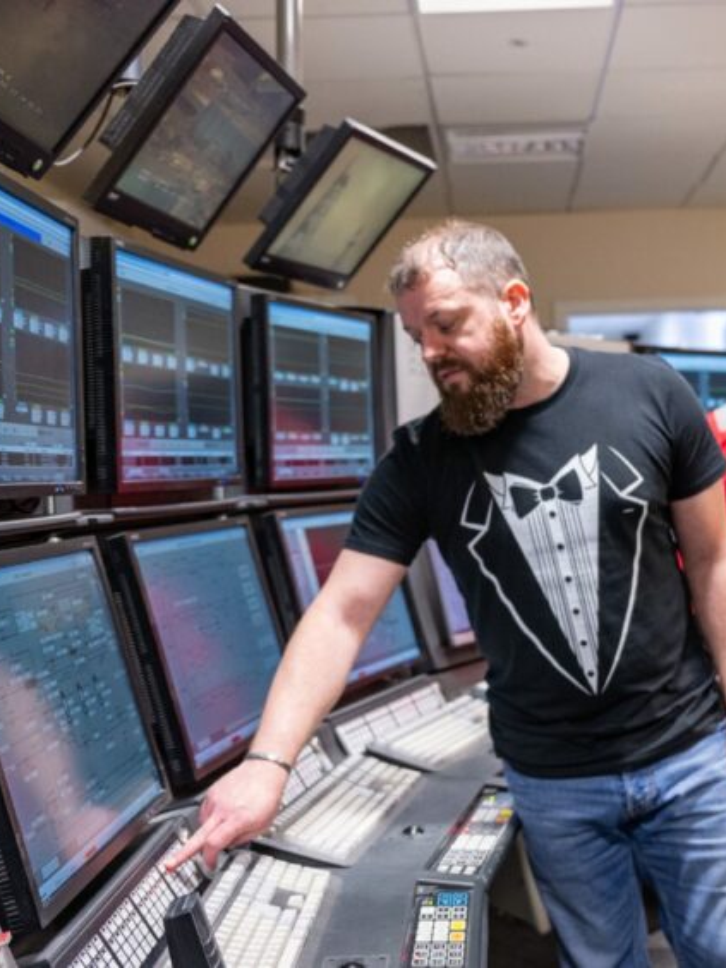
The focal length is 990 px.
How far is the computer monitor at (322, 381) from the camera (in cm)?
200.0
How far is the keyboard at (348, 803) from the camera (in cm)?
153.8
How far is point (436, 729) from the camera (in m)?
1.88
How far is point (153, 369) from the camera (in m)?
1.51
